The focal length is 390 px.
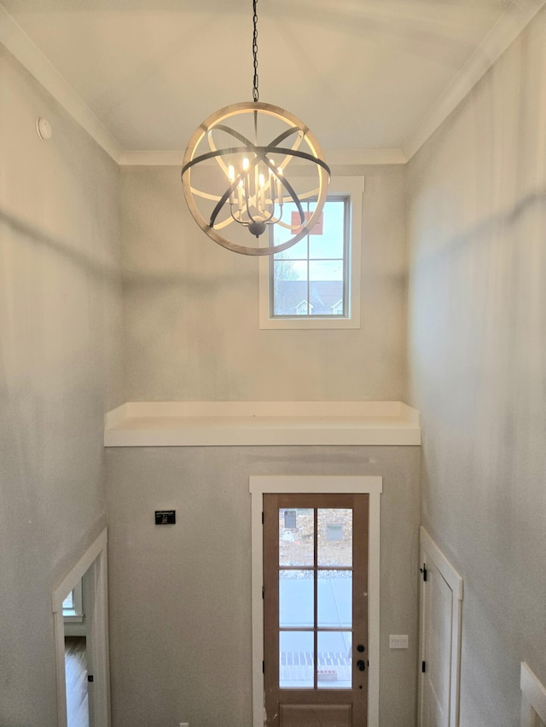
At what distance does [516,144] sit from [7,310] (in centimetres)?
227

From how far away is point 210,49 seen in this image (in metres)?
1.85

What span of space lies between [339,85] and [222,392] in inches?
85.3

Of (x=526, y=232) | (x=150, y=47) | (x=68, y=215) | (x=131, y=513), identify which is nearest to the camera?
(x=526, y=232)

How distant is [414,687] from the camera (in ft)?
9.03

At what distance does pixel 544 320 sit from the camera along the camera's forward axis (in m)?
1.43

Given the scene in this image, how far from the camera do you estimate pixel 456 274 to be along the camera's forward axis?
2.15 meters

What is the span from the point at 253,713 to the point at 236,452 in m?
1.88

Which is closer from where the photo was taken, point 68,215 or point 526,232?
point 526,232

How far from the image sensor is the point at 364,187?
3.01 metres

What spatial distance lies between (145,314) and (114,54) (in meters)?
1.65

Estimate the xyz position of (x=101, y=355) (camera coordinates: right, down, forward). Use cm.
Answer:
(-118, -5, 266)

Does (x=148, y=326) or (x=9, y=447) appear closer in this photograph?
(x=9, y=447)

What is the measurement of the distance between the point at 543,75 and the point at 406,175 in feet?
5.23

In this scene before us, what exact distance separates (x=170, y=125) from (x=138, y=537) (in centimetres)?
283

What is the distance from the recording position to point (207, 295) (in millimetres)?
3064

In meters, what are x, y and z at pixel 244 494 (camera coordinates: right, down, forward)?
(-0.20, 0.94, 2.76)

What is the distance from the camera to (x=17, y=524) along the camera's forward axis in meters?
1.74

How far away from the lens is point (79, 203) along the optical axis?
7.73ft

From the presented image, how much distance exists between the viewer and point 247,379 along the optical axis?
10.2 ft

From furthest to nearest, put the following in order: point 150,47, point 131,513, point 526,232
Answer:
point 131,513
point 150,47
point 526,232

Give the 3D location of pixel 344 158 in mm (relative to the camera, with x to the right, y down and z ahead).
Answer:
(541, -1562, 2936)

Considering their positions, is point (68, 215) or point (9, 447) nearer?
point (9, 447)
